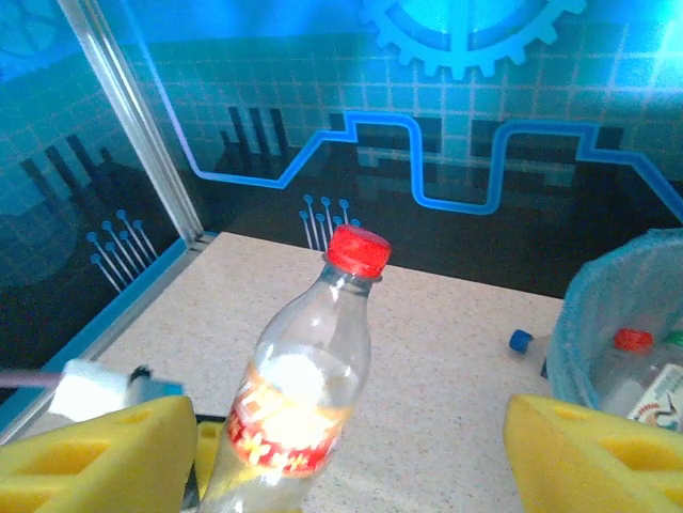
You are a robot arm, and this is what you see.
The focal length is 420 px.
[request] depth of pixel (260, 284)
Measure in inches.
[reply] It's 31.6 inches away.
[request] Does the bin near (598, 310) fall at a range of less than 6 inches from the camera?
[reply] No.
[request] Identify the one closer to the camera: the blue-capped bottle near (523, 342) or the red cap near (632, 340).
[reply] The red cap is closest.
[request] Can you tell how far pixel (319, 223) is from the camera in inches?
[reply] Depth: 31.6 inches.
